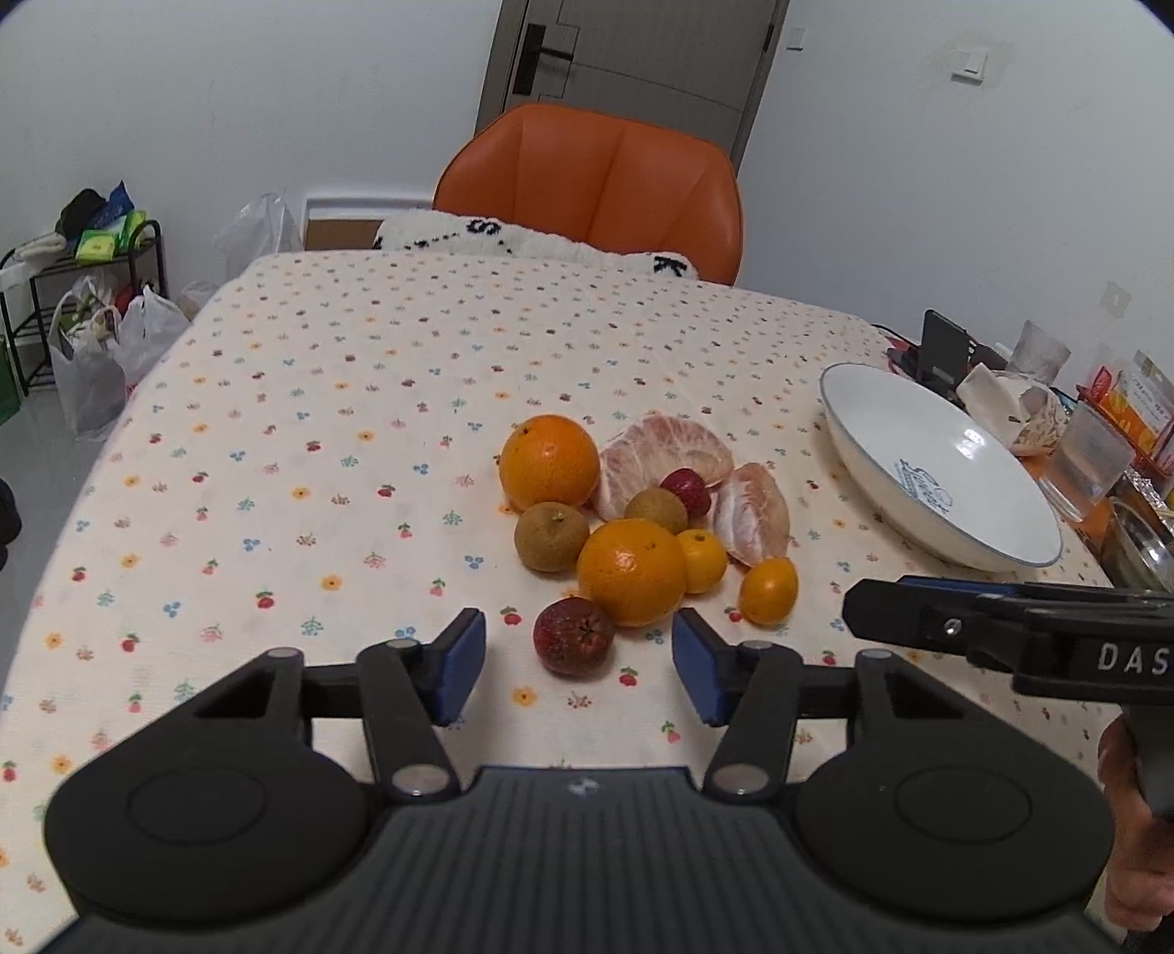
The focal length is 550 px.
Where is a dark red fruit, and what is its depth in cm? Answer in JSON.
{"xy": [573, 636], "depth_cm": 16.8}
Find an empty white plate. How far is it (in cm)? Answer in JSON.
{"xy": [881, 410], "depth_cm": 36.9}
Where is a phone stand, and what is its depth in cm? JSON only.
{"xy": [944, 350], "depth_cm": 49.0}
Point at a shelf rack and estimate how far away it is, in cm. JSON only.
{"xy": [150, 243], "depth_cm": 113.8}
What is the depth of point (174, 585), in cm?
16.0
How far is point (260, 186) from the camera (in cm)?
126.3
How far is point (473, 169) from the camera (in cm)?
73.0
